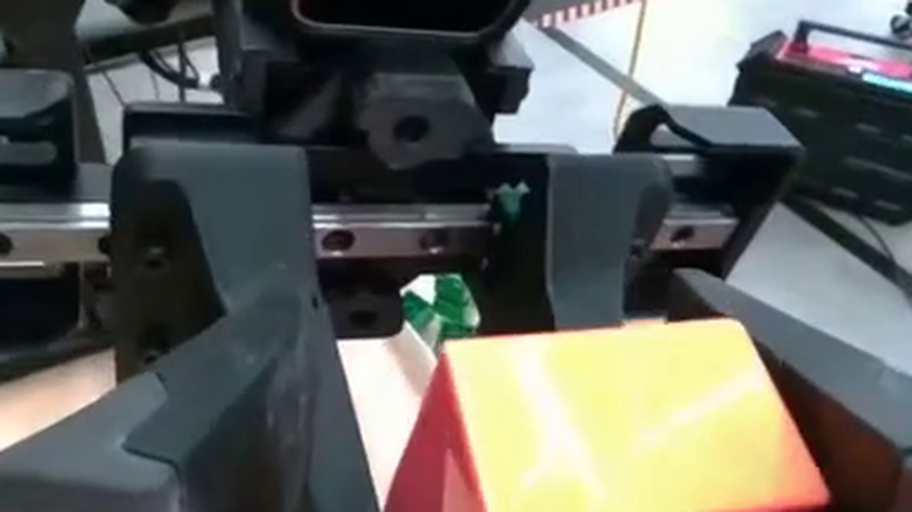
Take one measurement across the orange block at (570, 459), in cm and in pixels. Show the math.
Physical size: about 4.2 cm
Endpoints: (403, 459), (811, 459)
Apparent size = 811 - 403 = 408 px
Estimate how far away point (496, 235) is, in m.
0.164
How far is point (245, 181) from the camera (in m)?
0.124
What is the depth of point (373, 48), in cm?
15.0
